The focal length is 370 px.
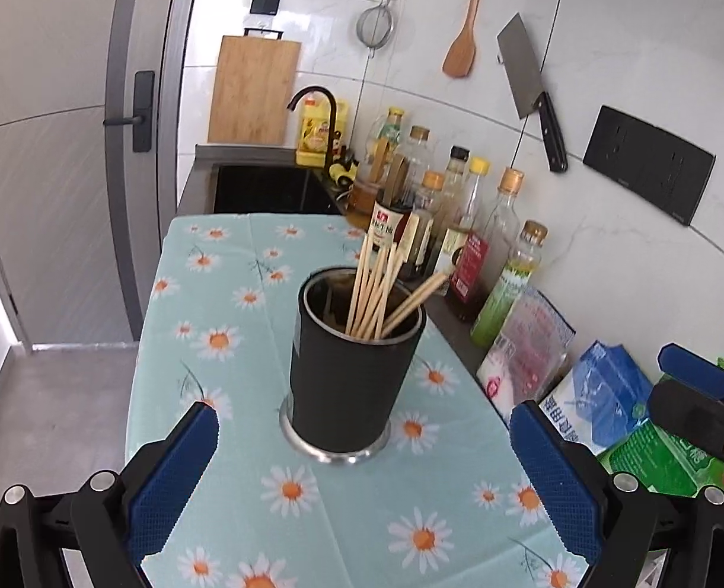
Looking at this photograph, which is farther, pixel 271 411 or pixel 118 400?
pixel 118 400

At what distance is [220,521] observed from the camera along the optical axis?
26.5 cm

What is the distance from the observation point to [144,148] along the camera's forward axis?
1.02m

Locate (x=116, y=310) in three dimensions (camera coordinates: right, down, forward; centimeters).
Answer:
(-106.4, 6.6, 133.0)

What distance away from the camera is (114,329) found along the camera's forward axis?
4.515ft

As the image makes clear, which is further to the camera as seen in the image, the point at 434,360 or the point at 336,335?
the point at 434,360

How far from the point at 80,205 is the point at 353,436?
1334 millimetres

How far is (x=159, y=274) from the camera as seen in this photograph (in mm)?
544

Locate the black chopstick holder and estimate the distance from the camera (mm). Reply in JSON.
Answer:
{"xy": [352, 366], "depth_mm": 275}

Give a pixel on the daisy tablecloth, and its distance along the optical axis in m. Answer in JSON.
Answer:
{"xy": [318, 570], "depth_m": 0.247}

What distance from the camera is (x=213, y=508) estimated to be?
0.900 feet

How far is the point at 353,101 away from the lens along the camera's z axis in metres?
1.16

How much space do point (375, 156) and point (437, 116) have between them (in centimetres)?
17.5

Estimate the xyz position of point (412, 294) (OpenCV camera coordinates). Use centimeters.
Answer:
(4.5, 0.1, 32.0)

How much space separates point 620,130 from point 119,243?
150.9cm

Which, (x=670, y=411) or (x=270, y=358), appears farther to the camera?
(x=270, y=358)

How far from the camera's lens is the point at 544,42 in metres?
0.42

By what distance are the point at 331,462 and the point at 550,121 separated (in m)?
0.52

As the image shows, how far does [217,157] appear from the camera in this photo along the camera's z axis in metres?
1.09
